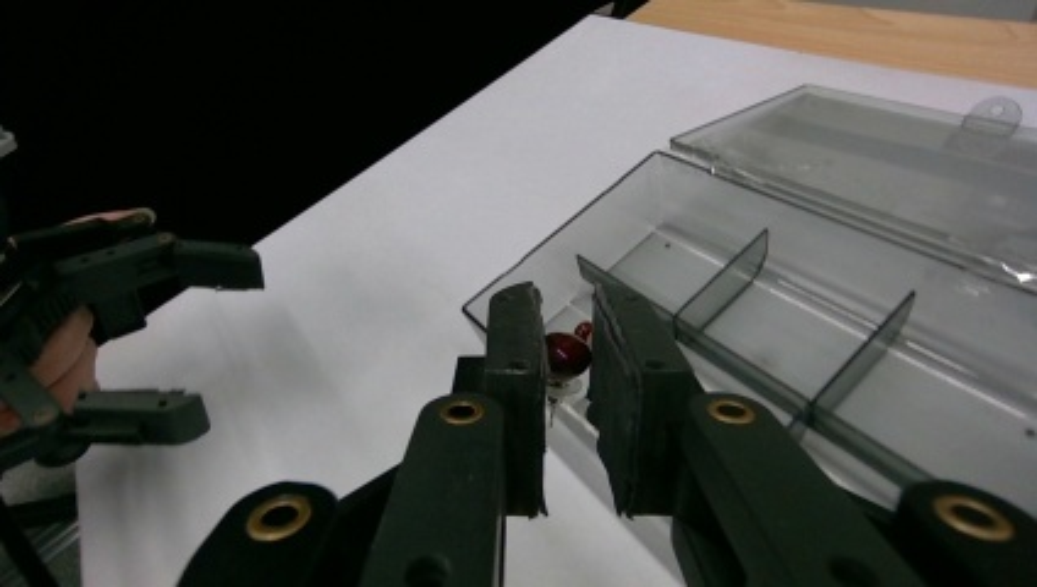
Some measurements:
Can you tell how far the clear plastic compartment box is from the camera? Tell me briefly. From the lens, the clear plastic compartment box is about 0.198m away.
